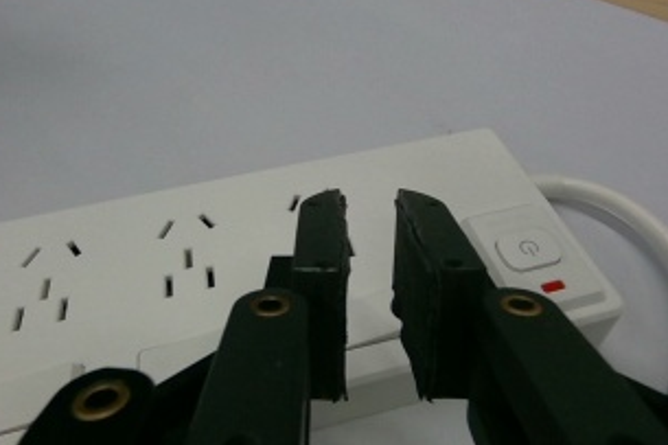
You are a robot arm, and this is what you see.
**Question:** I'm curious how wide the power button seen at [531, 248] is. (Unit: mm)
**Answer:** 17 millimeters

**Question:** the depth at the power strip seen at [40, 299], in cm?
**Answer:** 14.2 centimeters

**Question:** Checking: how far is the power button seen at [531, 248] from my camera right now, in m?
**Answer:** 0.144 meters

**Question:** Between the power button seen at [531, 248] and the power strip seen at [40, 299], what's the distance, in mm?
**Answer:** 149 millimeters

